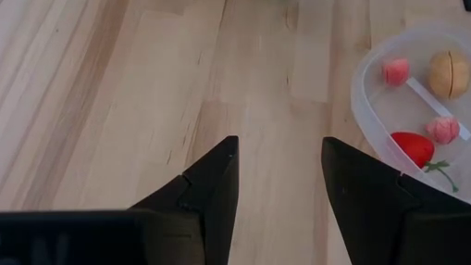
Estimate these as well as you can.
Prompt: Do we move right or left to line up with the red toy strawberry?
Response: Right

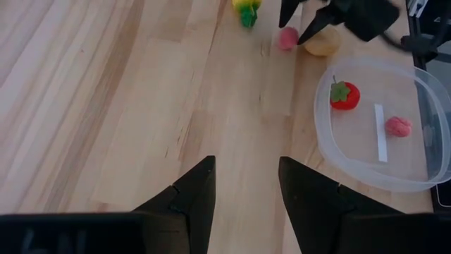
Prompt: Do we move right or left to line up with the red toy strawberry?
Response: Right

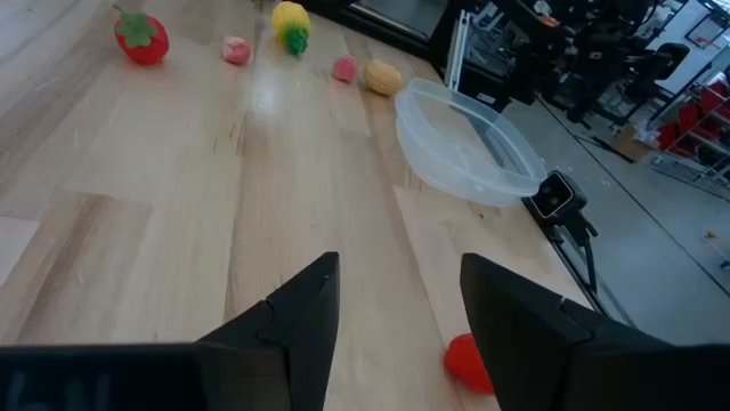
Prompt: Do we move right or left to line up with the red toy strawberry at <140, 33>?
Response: Left

